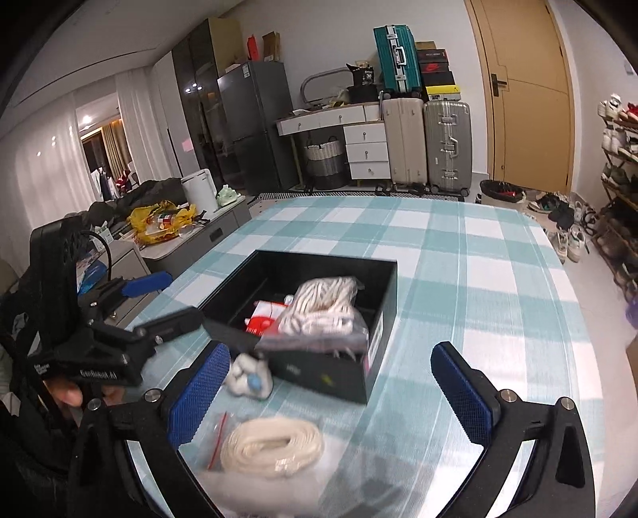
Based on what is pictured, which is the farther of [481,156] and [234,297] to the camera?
[481,156]

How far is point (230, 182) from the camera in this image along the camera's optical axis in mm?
2685

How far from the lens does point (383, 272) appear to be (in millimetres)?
240

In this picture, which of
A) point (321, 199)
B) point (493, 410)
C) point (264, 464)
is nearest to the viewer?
point (493, 410)

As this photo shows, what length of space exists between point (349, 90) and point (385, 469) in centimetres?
214.3

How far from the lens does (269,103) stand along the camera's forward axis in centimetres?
184.1

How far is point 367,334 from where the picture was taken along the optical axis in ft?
0.544

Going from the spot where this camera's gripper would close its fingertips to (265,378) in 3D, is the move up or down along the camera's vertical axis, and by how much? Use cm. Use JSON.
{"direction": "down", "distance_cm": 5.6}

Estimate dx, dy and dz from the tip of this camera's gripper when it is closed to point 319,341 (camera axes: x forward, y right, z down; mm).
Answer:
(36, -9, 9)

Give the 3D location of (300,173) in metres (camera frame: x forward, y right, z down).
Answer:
(2.304, -0.305, -1.027)

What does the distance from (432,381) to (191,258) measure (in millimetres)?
1008

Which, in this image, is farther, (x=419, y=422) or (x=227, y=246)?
(x=227, y=246)

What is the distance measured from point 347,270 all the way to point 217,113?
2859 mm

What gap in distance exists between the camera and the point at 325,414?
19.2 centimetres

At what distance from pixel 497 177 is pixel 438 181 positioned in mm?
767

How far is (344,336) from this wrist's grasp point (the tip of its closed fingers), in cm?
3.7

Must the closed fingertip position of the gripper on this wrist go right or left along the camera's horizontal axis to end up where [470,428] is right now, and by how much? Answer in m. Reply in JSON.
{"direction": "right", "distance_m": 0.049}

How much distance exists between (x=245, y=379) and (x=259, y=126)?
2369 mm

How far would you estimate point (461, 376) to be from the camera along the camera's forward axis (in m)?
0.079

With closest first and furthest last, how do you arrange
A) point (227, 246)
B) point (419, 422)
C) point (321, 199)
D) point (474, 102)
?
point (419, 422) → point (227, 246) → point (321, 199) → point (474, 102)

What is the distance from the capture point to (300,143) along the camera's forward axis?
2146 mm

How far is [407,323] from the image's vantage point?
0.854 feet

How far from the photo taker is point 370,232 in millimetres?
442

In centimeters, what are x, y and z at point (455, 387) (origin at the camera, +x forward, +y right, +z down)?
(8.2, 5.0, 4.5)

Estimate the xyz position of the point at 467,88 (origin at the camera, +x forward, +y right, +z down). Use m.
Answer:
(1.370, 1.164, -1.599)

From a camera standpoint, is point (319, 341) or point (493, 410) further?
point (319, 341)

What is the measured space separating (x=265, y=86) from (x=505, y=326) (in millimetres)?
2519
